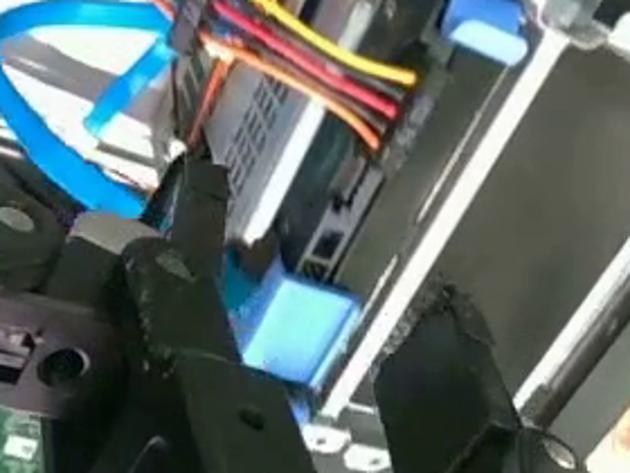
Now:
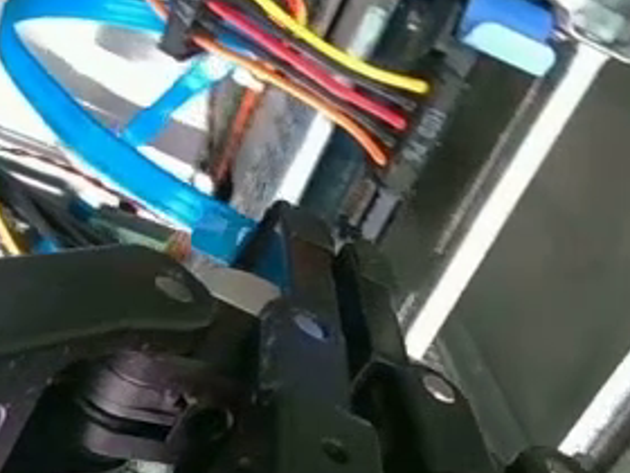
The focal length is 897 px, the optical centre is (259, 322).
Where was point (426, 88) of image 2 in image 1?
[415, 80]
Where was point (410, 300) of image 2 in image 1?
[394, 262]
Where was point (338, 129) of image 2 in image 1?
[330, 114]
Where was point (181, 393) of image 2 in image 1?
moved
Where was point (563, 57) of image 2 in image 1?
[531, 46]
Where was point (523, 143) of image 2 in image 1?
[494, 120]
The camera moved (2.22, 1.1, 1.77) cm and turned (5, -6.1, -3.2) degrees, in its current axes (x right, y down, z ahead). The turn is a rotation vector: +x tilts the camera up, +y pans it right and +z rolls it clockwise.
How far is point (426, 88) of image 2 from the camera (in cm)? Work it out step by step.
Same point in image 1: (415, 80)
Lens distortion: small
Corrected for the turn = (415, 80) rotated by (-5, 6.1, 3.2) degrees = (523, 169)
Parallax in x = 523 - 426 = 97 px
Pixels from centre = 523 - 259 = 264 px
Depth = (focal length * move right - pixels from centre * move ahead) / parallax = (897 * 2.22 - 264 * 1.77) / 97 = (1991.34 - 467.28) / 97 = 1524.06 / 97 = 15.7 cm
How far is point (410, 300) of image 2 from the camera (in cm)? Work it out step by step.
Same point in image 1: (394, 262)
Lens distortion: small
Corrected for the turn = (394, 262) rotated by (-5, 6.1, 3.2) degrees = (494, 350)
Parallax in x = 494 - 410 = 84 px
Pixels from centre = 494 - 259 = 235 px
Depth = (focal length * move right - pixels from centre * move ahead) / parallax = (897 * 2.22 - 235 * 1.77) / 84 = (1991.34 - 415.95) / 84 = 1575.39 / 84 = 18.8 cm
